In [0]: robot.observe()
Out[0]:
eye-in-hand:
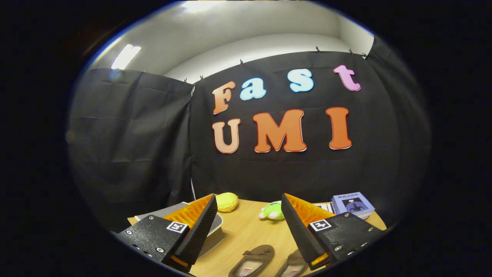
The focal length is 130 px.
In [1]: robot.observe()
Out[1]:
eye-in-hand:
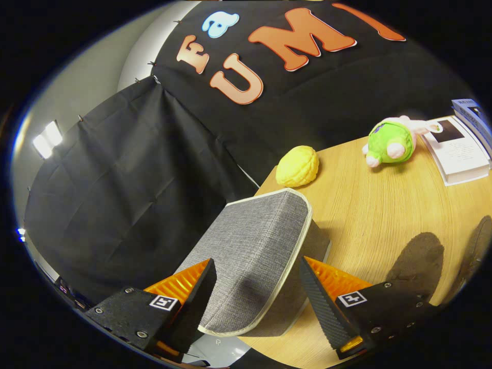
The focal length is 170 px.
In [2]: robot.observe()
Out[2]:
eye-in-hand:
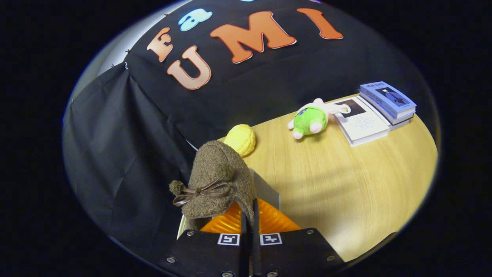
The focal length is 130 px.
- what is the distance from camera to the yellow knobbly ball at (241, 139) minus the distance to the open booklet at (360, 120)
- 21.9 centimeters more distance.
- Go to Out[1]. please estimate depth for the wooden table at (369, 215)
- Around 27.8 centimeters.
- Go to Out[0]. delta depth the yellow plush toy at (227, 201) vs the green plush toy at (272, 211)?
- Depth difference is 16.4 centimeters.
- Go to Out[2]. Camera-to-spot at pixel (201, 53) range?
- Somewhere near 57.5 centimeters.
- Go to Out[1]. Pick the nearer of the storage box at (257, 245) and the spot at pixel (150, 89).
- Looks like the storage box at (257, 245).
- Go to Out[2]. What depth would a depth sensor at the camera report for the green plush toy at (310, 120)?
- Around 38.8 centimeters.
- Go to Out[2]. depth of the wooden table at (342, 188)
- It's 25.1 centimeters away.
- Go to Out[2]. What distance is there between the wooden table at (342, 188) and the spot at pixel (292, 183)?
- Estimated: 15.9 centimeters.
